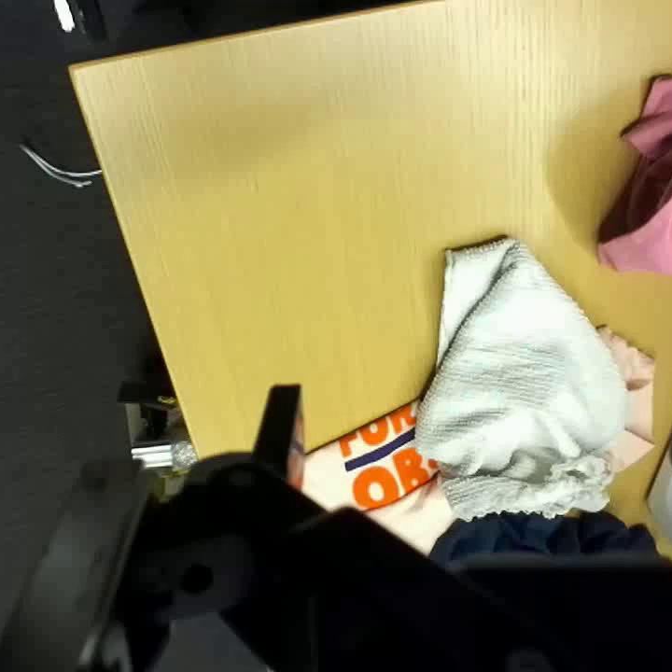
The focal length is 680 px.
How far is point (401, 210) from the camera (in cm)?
55.3
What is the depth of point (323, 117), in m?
0.51
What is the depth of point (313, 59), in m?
0.48
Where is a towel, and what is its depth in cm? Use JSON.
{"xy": [522, 409], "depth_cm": 60.9}
